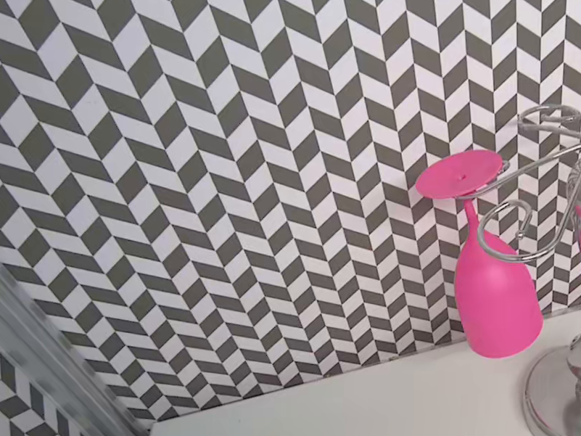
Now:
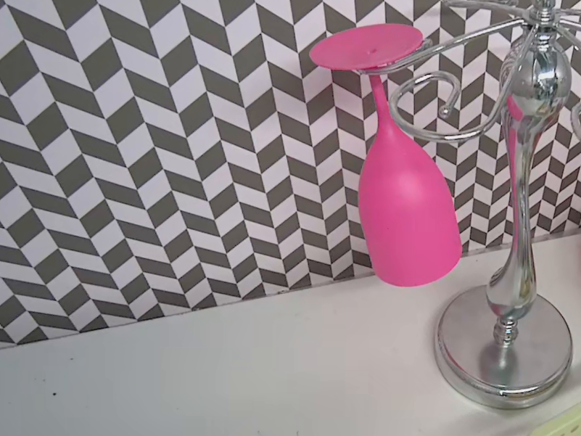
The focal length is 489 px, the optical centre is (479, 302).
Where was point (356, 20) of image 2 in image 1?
[449, 141]
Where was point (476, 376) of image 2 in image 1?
[560, 432]
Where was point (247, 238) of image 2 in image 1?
[366, 316]
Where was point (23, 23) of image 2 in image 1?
[218, 182]
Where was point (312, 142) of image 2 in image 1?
[416, 237]
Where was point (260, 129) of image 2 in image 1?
[376, 232]
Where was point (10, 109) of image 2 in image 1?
[207, 241]
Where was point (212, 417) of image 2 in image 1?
out of view
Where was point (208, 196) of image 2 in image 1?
[337, 287]
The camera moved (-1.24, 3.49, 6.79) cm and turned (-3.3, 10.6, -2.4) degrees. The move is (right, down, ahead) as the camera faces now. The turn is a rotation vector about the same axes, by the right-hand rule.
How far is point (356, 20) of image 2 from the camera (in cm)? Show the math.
Same point in image 1: (449, 141)
Lens distortion: small, but non-square pixels can throw off triangulation
Depth ≈ 40.9 cm
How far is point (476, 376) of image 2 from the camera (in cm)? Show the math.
Same point in image 1: (560, 432)
Lens distortion: small, but non-square pixels can throw off triangulation
Depth ≈ 47.9 cm
